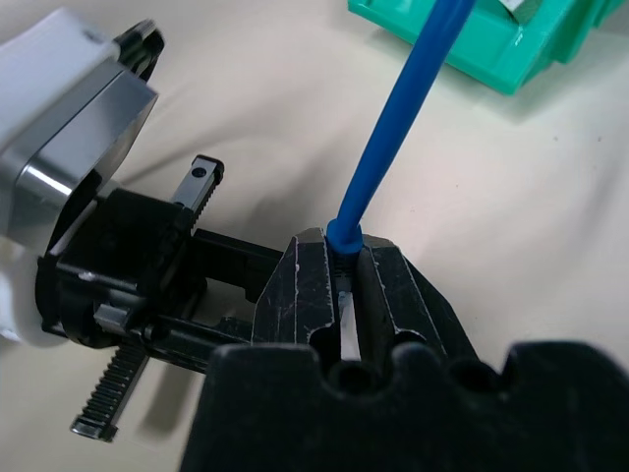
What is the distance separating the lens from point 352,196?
0.084 meters

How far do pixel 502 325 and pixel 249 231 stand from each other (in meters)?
0.112

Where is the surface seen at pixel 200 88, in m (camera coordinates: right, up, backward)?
(-0.067, 0.090, -0.237)

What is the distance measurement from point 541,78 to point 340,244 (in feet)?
0.641

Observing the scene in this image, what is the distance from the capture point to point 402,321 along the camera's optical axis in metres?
0.069

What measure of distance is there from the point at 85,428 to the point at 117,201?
0.073 meters

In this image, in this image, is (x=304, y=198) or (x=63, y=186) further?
(x=304, y=198)

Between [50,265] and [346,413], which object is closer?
[346,413]

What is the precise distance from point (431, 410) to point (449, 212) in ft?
0.458

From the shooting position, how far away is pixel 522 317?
0.477ft

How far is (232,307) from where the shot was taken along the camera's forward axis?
165mm

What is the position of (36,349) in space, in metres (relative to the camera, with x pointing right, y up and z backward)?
(-0.108, -0.045, -0.153)

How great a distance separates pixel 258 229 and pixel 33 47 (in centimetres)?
11.0

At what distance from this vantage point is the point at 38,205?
0.081m

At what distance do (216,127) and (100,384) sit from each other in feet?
0.473

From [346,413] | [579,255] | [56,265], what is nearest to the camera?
[346,413]

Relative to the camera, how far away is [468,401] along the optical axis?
0.052 metres

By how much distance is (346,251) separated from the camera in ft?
0.323

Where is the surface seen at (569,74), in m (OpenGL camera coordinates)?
(0.147, 0.091, -0.218)

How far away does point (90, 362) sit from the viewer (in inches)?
5.81

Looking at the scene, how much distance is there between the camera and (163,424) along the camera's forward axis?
13.5 cm

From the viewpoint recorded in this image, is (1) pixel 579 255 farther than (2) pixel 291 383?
Yes

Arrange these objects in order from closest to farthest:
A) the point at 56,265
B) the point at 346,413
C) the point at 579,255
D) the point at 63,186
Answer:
the point at 346,413 → the point at 63,186 → the point at 56,265 → the point at 579,255
